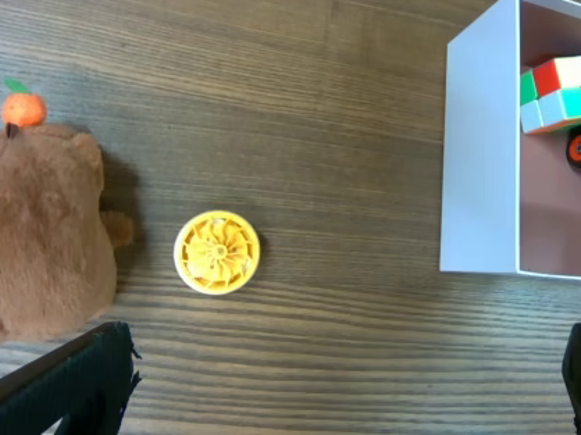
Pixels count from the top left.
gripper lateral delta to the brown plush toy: Left: 0.145 m.
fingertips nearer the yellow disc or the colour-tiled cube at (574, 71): The yellow disc.
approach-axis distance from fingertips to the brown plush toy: 0.094 m.
